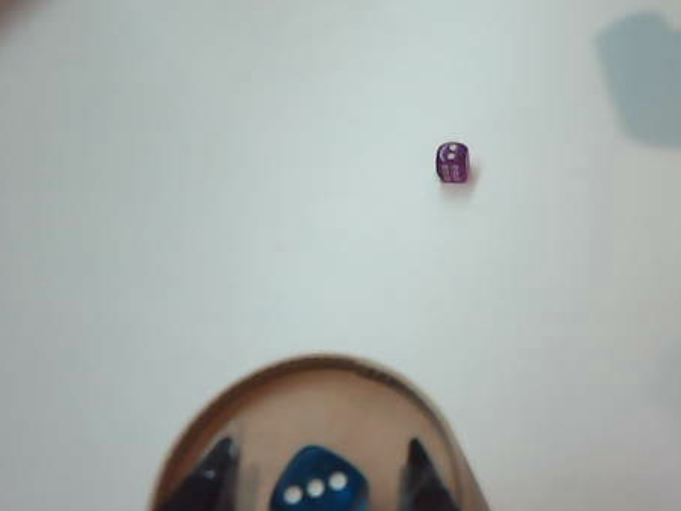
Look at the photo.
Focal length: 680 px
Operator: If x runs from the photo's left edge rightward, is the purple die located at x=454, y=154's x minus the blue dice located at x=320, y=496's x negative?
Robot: no
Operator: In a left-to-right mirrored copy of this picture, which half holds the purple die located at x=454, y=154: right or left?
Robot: left
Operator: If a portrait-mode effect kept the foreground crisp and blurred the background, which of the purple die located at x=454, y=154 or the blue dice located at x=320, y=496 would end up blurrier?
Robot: the purple die
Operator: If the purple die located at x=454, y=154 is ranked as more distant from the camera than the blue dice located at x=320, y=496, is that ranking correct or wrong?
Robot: correct
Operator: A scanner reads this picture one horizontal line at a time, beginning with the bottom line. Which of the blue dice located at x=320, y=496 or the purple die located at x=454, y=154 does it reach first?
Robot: the blue dice
